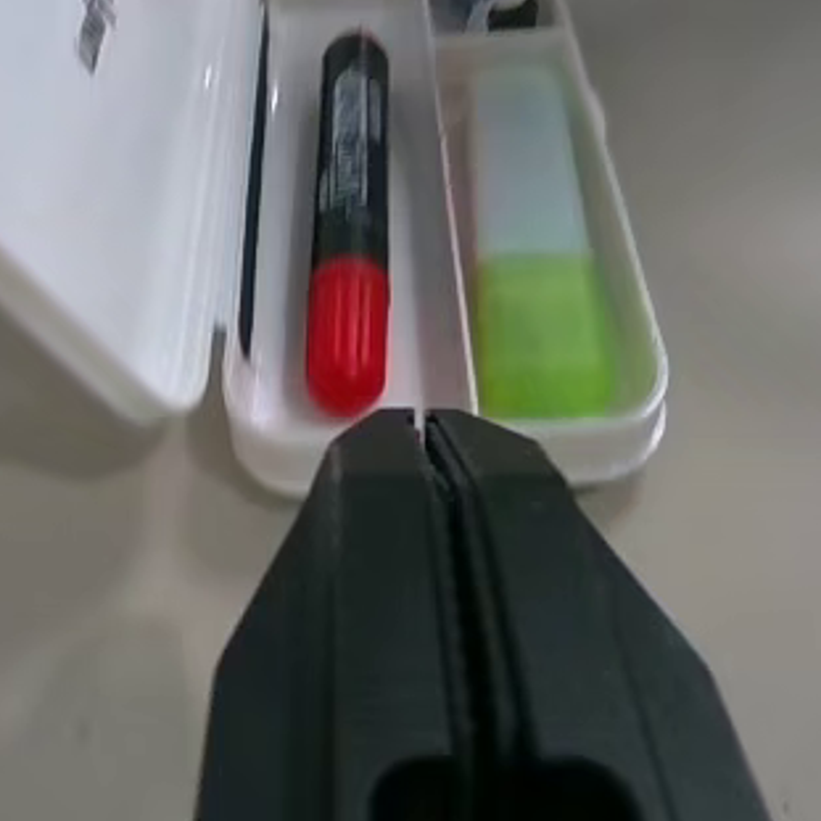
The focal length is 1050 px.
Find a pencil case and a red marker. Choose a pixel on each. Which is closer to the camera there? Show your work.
Pencil case: at (32, 112), depth: about 17.3 cm
Red marker: at (352, 217), depth: about 22.1 cm
Comparison: 17.3 < 22.1
Closer: pencil case
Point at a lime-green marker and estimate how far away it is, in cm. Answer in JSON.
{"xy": [529, 246], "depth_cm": 21.4}
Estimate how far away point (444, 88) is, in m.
0.27
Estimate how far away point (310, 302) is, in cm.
21.1
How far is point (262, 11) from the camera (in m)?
0.28
